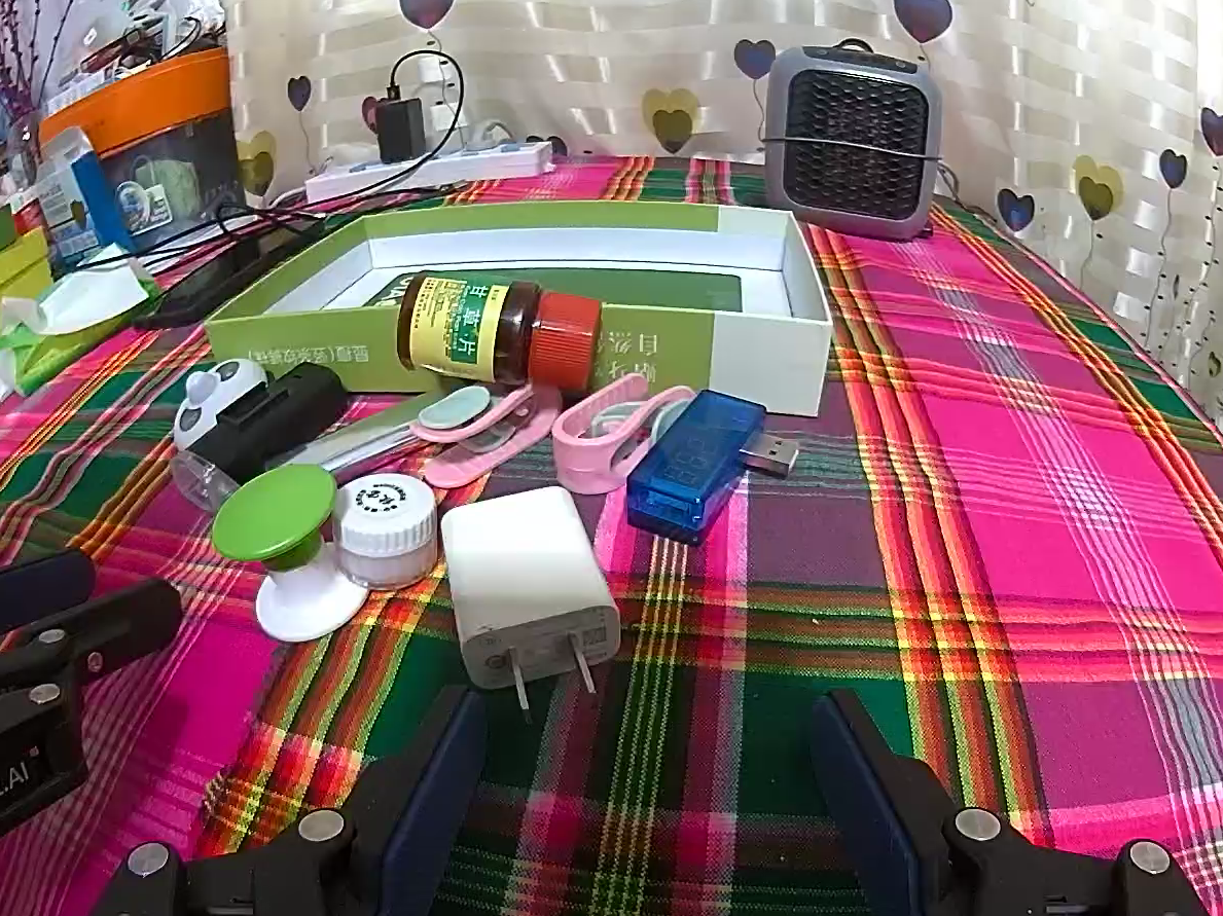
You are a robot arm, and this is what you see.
Suppose a robot must pull the white round lid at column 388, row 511, not push it, so it ends up further off-centre in the image. Which side of the white round lid should the gripper hold, left or right?
Answer: Left.
Would the white round lid sit on the right once the photo is rotated through 180 degrees?
Answer: Yes.
